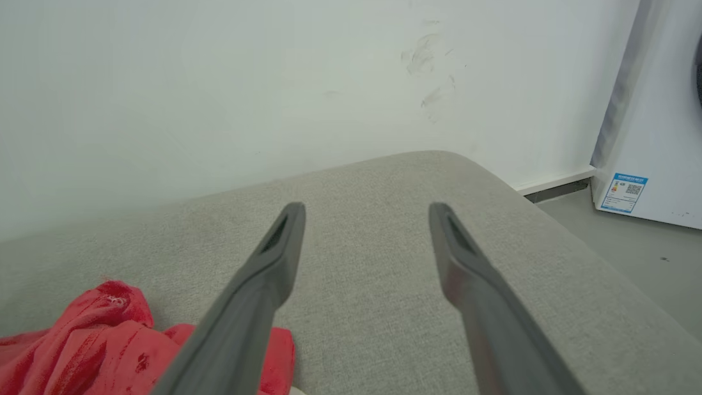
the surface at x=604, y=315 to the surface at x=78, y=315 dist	15 inches
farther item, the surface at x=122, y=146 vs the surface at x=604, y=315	The surface at x=122, y=146
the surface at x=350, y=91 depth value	23 inches
